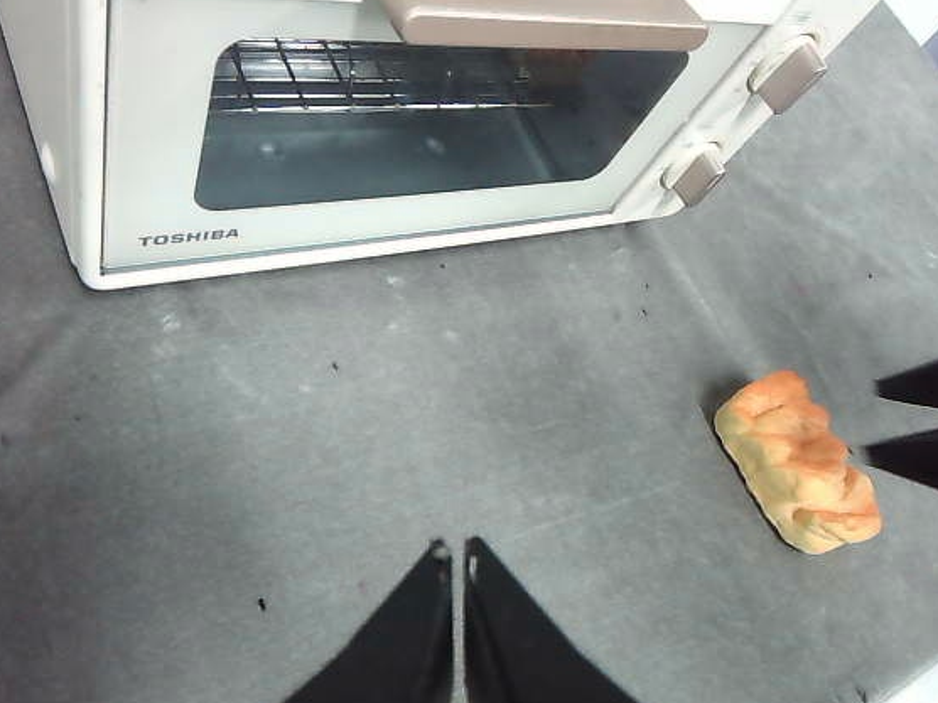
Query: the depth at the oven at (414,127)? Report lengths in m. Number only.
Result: 0.459
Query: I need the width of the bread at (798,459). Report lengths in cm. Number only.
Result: 5.9
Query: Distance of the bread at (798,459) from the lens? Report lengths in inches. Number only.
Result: 17.0
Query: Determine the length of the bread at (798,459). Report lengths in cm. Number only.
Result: 10.2
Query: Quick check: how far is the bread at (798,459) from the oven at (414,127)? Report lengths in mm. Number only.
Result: 294
